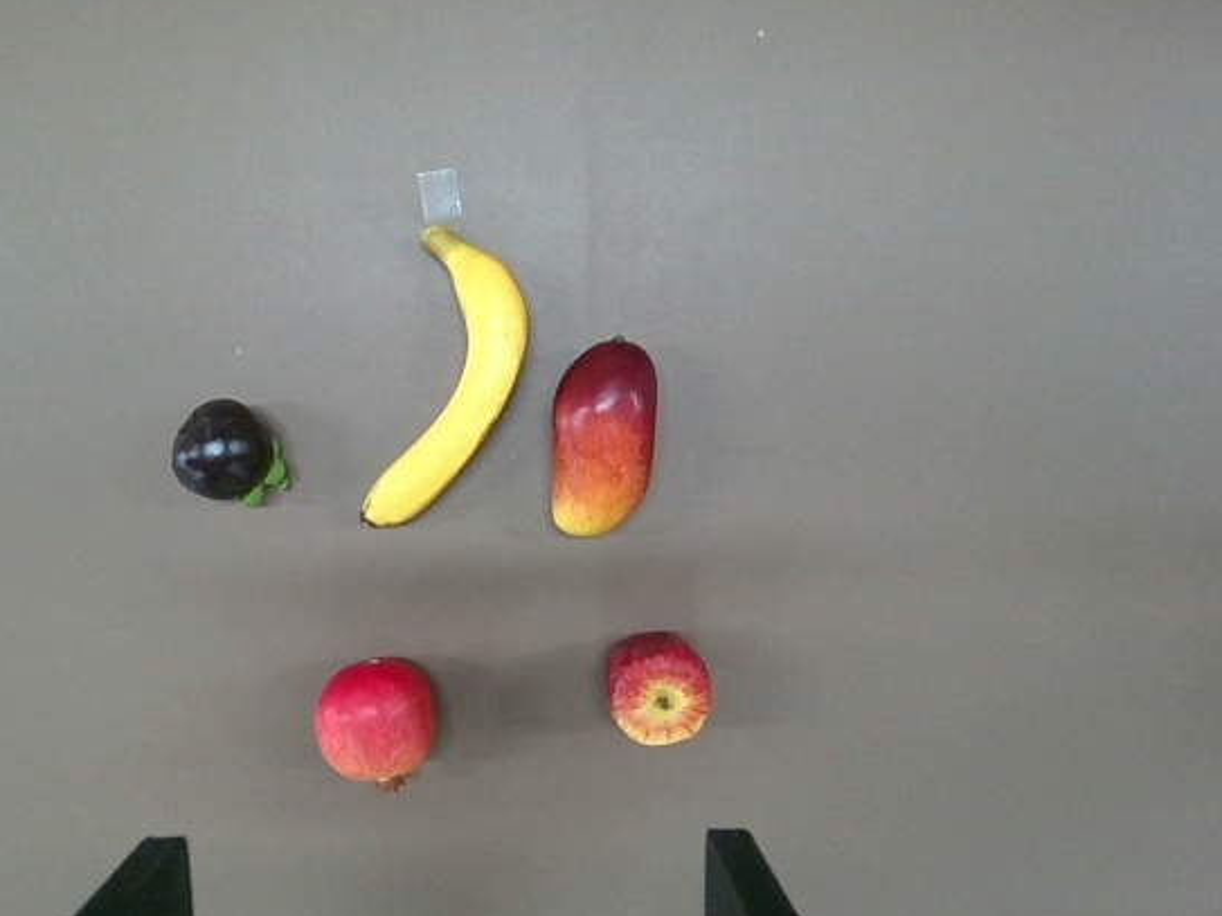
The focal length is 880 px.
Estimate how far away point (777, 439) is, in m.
0.562
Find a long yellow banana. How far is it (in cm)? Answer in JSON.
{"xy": [493, 309], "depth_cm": 52.7}
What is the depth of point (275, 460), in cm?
55.3
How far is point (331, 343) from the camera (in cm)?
56.1
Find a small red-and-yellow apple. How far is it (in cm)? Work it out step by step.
Position in the image: (660, 683)
Endpoints: (606, 687), (710, 687)
Span in the image = 710 - 606 = 104 px
Physical span ≈ 6.3 cm
Depth = focal length * physical span / span in the image = 880 * 6.3 / 104 = 53.3 cm
